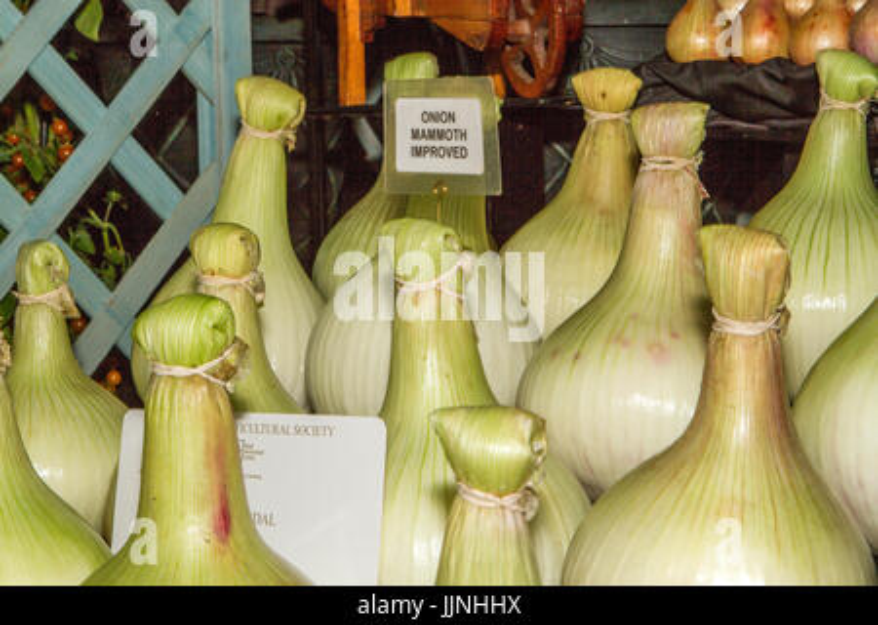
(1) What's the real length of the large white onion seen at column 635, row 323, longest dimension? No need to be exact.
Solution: 0.3 m
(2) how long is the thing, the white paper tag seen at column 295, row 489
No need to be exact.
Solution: 0.2 m
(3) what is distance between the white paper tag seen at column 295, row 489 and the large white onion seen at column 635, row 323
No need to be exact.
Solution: 0.3 m
